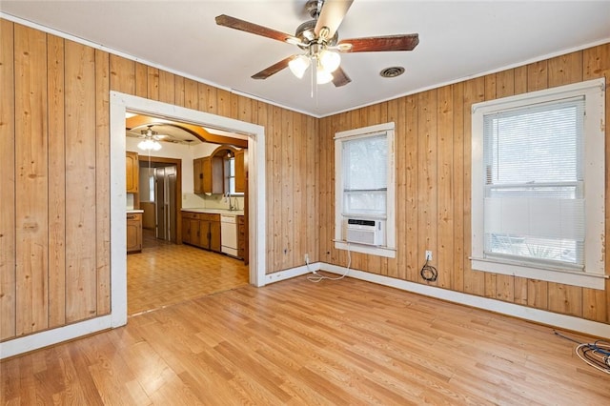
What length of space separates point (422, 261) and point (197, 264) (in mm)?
3702

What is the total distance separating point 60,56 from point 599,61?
451cm

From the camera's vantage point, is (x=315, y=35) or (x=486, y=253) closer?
(x=315, y=35)

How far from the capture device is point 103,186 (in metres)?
2.48

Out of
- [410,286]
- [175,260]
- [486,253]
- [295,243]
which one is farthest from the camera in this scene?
[175,260]

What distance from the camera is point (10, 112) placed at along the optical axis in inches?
81.3

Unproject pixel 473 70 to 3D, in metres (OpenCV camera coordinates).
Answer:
(1.74, -1.38, 2.89)

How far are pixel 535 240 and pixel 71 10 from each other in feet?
14.2

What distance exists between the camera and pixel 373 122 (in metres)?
3.91

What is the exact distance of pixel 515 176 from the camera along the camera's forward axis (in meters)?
2.79

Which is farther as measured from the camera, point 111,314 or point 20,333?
point 111,314

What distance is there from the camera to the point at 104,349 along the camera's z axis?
219 centimetres

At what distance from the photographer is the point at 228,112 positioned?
3.40 m

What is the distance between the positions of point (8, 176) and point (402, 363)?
10.5ft

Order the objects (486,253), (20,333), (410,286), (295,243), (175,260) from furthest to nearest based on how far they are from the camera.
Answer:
(175,260)
(295,243)
(410,286)
(486,253)
(20,333)

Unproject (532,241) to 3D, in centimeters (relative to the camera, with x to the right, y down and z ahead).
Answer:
(221, 38, 272)

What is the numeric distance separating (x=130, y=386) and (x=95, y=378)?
28cm

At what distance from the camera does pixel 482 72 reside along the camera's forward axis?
116 inches

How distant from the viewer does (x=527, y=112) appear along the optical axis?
272cm

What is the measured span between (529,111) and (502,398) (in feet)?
8.24

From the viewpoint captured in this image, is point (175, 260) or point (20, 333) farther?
point (175, 260)

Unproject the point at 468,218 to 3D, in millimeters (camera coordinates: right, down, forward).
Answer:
(1807, 174, 3086)

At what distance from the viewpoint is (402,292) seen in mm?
3549
